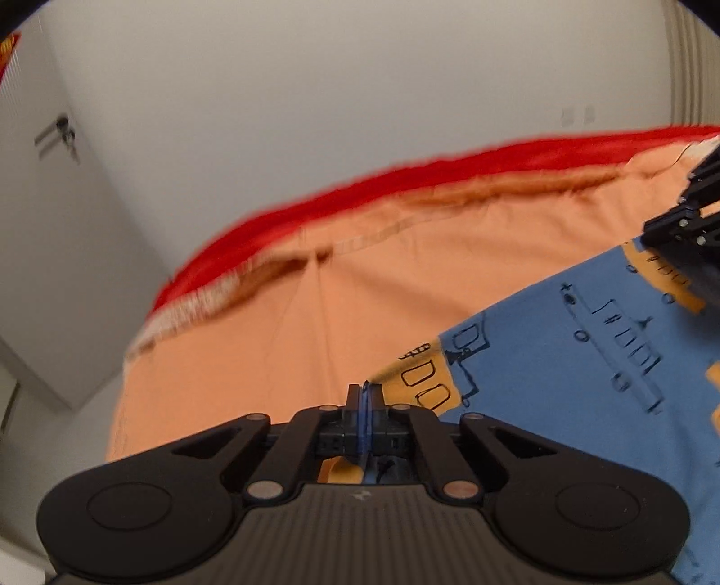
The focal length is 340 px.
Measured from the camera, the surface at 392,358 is 23.2 cm away.
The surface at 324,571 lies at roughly 4.1 cm from the camera.
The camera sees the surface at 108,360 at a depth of 125.1 cm.
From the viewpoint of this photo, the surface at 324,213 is 38.8 cm away.
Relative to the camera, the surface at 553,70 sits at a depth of 102.5 cm.
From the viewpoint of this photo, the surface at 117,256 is 111.9 cm away.
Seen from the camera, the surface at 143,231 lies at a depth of 117.6 cm.
